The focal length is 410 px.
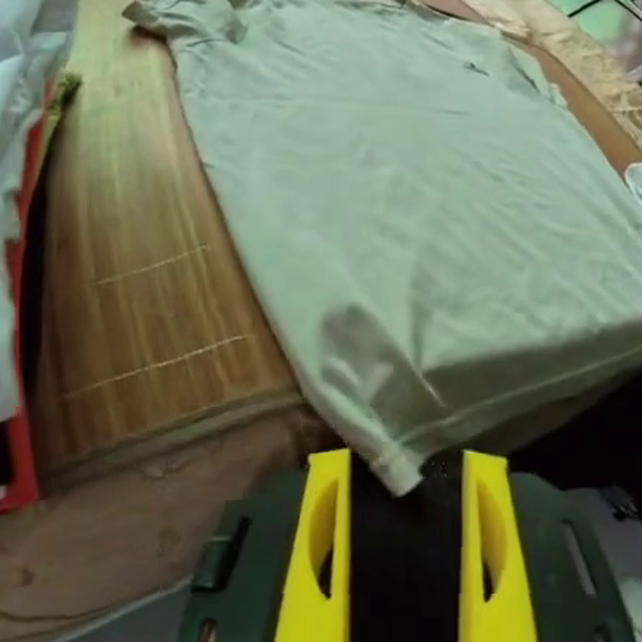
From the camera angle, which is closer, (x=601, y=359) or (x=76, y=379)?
(x=76, y=379)

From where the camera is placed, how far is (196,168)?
31.0 cm

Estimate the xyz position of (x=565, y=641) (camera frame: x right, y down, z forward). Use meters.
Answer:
(0.043, 0.055, 0.049)

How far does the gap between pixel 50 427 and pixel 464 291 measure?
0.920ft

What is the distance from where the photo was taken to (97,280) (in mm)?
246

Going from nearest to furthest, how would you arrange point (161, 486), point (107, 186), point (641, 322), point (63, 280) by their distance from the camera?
point (161, 486)
point (63, 280)
point (107, 186)
point (641, 322)

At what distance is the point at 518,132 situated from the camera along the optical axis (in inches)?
18.64

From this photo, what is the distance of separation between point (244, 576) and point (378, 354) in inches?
7.33

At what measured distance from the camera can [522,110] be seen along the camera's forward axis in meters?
0.514

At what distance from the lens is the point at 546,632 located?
0.052 m

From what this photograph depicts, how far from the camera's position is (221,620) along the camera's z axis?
63mm

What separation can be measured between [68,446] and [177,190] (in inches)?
7.31

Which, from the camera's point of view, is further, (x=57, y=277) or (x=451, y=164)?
(x=451, y=164)

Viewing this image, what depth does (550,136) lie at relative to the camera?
496 millimetres

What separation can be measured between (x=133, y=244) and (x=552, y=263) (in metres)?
0.336

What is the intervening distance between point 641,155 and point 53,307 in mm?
951

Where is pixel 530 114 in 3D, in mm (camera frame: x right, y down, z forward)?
(264, -307, 513)

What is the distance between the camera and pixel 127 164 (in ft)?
0.993

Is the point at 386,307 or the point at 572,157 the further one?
the point at 572,157

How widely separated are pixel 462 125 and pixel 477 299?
262 mm

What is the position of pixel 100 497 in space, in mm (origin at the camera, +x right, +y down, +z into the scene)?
(-119, 81, 189)

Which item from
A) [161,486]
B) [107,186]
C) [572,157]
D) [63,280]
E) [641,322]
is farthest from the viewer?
[572,157]

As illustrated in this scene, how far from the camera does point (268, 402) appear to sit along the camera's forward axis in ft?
0.753
